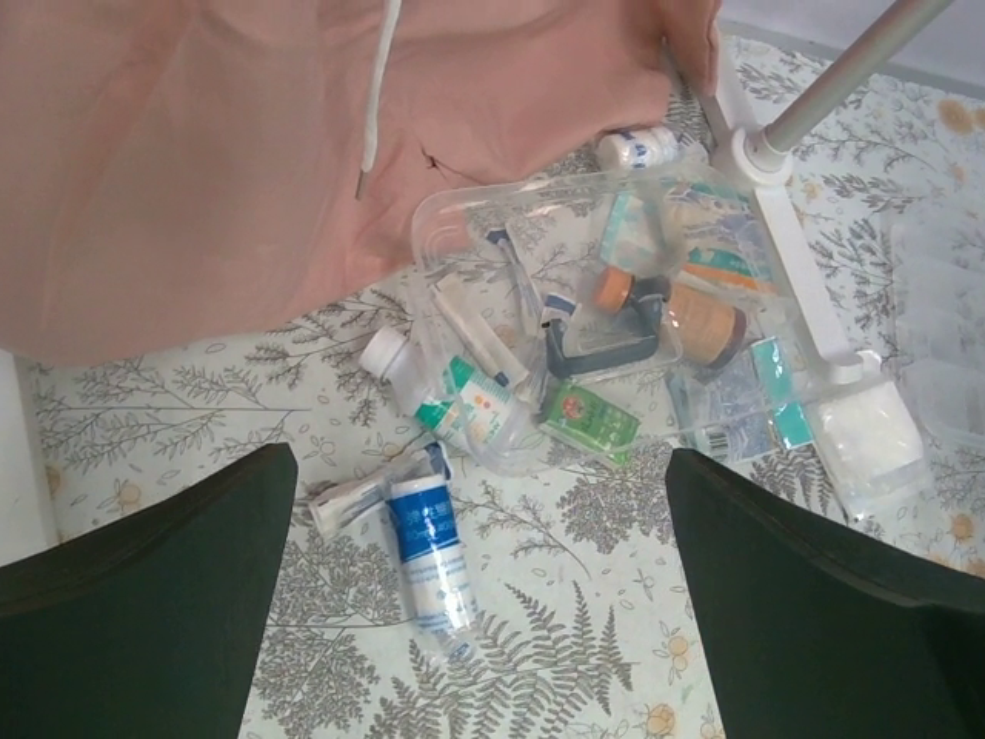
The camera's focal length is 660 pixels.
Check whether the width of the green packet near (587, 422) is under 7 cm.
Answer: yes
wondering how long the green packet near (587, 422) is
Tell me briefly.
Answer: Approximately 5.9 cm.
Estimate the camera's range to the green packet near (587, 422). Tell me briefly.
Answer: Its depth is about 41.3 cm.
